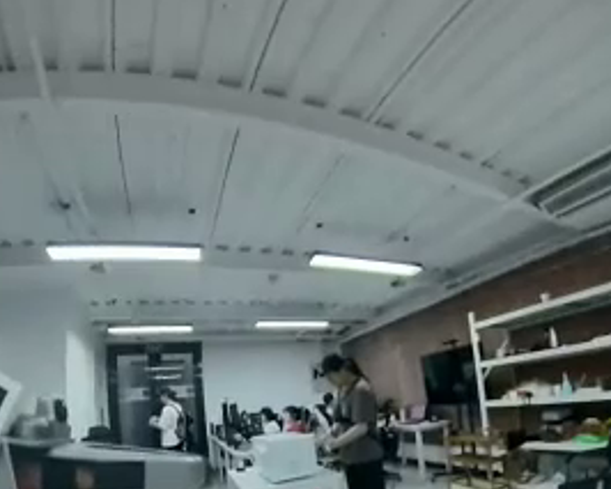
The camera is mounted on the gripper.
Operator: How much farther off is the surface at <430, 297> than the surface at <70, 368>?
Robot: by 0.87 m
Operator: Could you estimate how far the surface at <414, 469> is from the camera?
Robot: I'd estimate 3.95 m.
Operator: how far away is the surface at <476, 301> from the camera in this shot
Robot: I'd say 3.98 m.
Operator: quick check: the surface at <76, 428> or the surface at <524, 444> closer to cam?
Robot: The nearer one is the surface at <524, 444>.
Operator: Can you estimate how far the surface at <430, 297> is from the surface at <414, 469>?
Robot: 2.53 m or so.
